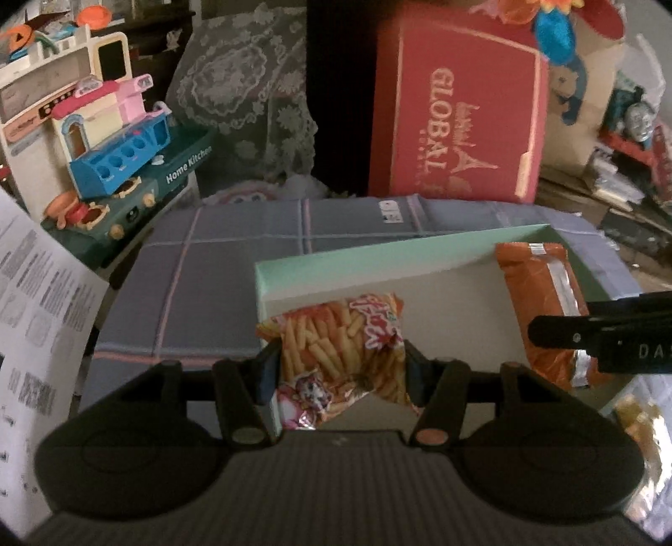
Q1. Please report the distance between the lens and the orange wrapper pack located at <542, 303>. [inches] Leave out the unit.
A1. 6.8

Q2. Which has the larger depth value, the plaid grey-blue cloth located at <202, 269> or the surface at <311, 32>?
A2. surface at <311, 32>

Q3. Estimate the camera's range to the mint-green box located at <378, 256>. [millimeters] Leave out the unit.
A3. 316

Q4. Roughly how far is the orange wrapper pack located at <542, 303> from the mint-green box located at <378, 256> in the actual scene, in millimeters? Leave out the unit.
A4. 175

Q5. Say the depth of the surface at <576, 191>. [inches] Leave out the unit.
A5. 22.5

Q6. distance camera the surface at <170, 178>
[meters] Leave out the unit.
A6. 0.624

